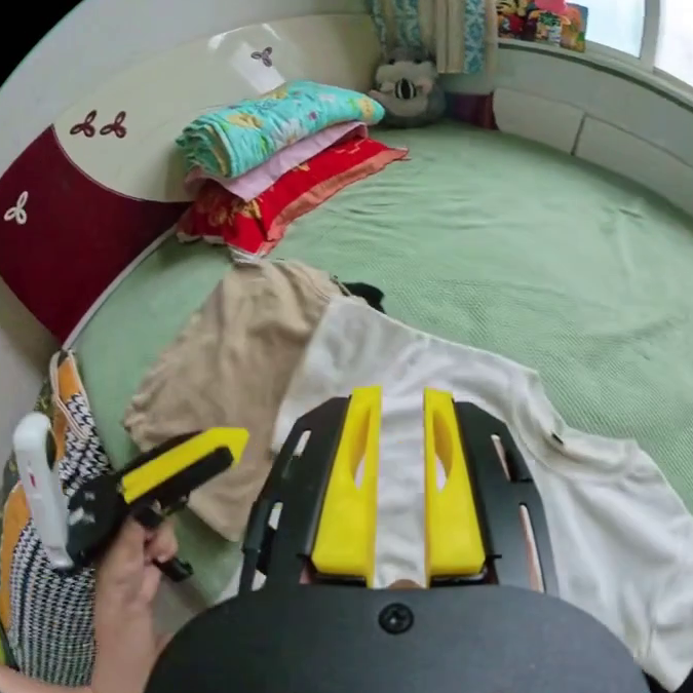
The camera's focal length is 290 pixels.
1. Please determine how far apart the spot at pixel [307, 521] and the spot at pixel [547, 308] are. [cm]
47.7 centimetres
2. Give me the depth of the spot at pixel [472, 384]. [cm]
34.1 centimetres
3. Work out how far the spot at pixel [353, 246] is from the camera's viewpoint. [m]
0.591 metres
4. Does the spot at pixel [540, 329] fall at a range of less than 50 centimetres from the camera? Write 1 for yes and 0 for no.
1
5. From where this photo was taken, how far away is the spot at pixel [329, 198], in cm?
76.8 centimetres
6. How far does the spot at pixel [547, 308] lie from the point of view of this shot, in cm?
39.0 centimetres
